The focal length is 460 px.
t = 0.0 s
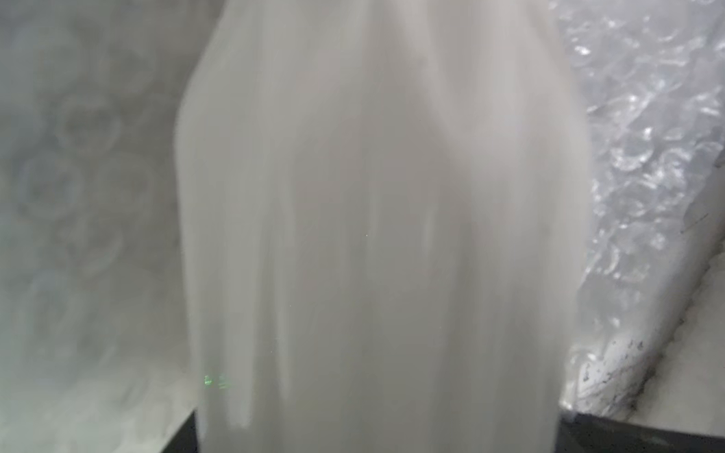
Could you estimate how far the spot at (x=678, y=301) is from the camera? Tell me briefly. Maybe 23.3 cm.
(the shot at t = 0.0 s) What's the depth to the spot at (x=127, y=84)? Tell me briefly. The camera is 8.3 cm from the spot at (x=127, y=84).
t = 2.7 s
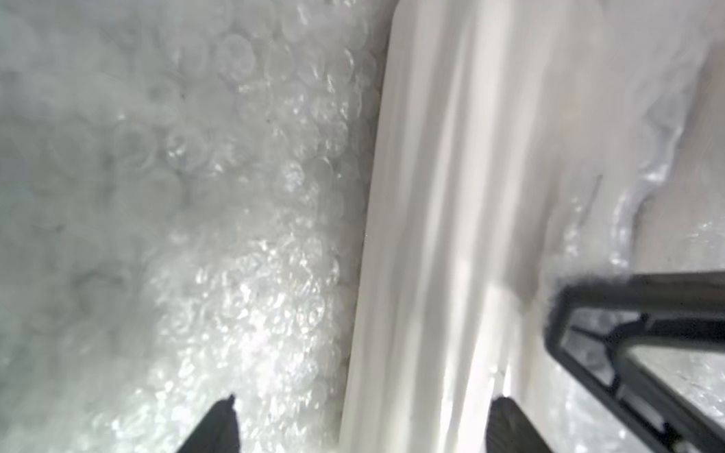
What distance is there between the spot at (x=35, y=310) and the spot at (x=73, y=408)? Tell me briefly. I get 2.4 cm.
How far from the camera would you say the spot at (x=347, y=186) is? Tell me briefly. That's 14.4 cm.
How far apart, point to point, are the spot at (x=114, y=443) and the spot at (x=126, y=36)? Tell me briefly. Roughly 8.8 cm in a straight line.
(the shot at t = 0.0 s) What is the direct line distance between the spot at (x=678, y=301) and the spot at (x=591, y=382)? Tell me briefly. 6.3 cm
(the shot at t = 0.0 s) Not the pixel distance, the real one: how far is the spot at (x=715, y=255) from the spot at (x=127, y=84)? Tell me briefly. approx 26.7 cm
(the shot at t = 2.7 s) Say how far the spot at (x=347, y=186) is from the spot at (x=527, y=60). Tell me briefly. approx 6.2 cm
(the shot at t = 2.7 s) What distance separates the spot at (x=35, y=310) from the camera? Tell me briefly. About 9.4 cm from the camera.
